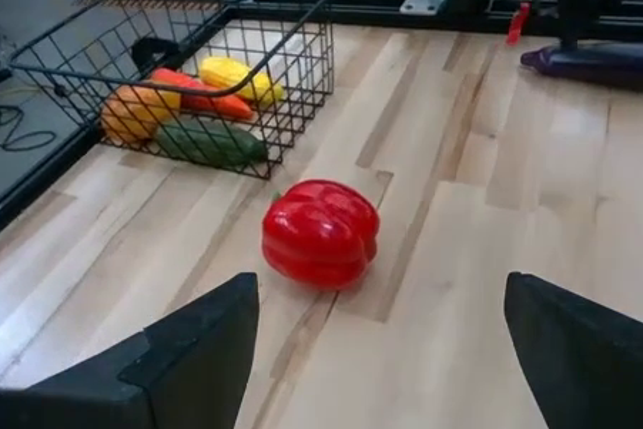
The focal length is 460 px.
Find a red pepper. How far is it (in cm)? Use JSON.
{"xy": [320, 223], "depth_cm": 32.5}
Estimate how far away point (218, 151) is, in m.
0.47
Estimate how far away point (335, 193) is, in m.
0.34
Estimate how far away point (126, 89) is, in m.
0.51
